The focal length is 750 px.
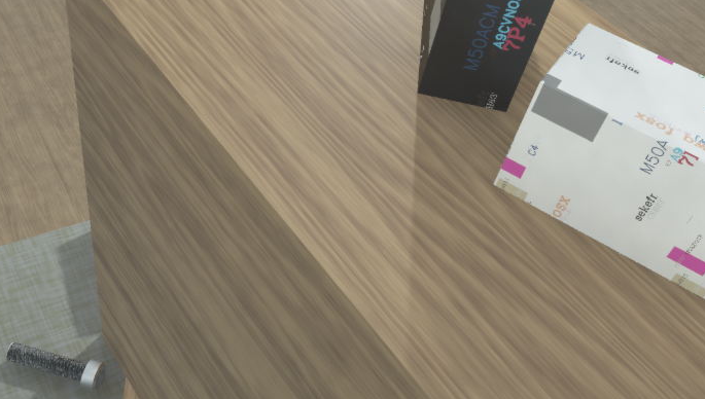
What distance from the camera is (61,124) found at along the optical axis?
2288 millimetres

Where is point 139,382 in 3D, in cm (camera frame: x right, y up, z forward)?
(-21.1, -18.1, 73.3)

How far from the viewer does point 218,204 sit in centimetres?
41.3

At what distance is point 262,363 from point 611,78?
9.83 inches

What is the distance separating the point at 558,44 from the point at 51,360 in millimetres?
572

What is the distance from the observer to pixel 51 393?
29.55 inches

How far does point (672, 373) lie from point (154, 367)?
463 millimetres

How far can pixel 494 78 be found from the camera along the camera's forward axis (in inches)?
16.90

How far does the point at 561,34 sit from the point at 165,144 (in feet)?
0.913

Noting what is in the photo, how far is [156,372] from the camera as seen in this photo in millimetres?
662

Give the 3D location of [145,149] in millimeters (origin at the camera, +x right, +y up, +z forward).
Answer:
(-134, 32, 480)

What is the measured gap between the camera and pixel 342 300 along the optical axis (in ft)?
1.101

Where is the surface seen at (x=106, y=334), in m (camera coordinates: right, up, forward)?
(-0.260, -0.143, 0.783)

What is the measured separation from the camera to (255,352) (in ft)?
1.462

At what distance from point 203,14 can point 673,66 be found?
269 millimetres

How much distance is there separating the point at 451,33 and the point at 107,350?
55.8 cm

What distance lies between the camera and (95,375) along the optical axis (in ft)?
2.432

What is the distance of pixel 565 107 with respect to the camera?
351 mm
